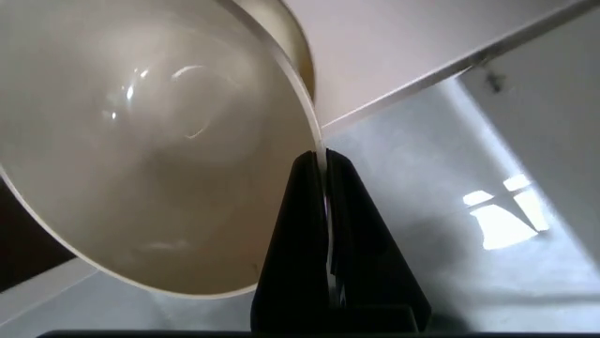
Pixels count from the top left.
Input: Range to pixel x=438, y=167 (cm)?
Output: 58.6
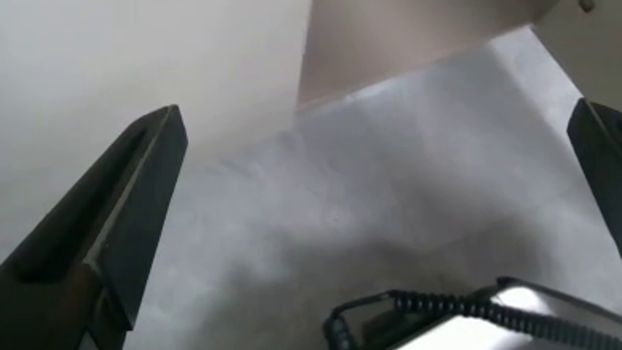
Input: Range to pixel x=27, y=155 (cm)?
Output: 41.3
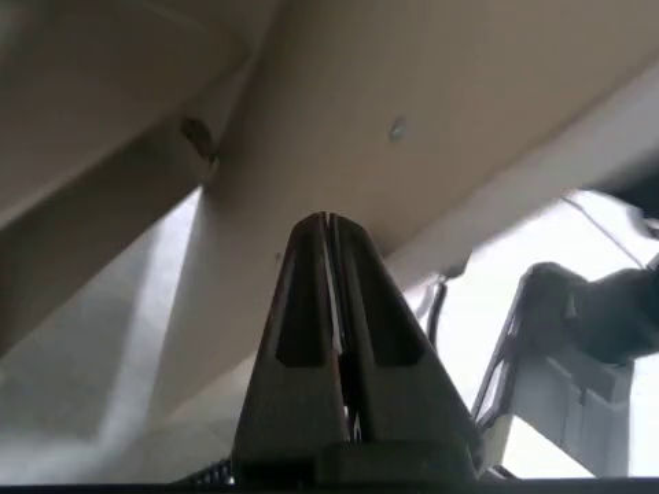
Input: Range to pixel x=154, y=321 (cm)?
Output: 71.4
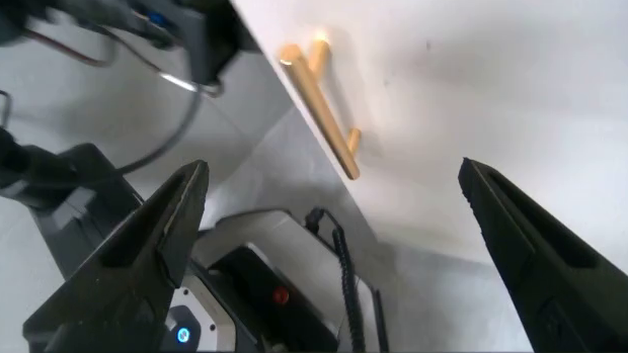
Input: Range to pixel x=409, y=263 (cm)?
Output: 76.0
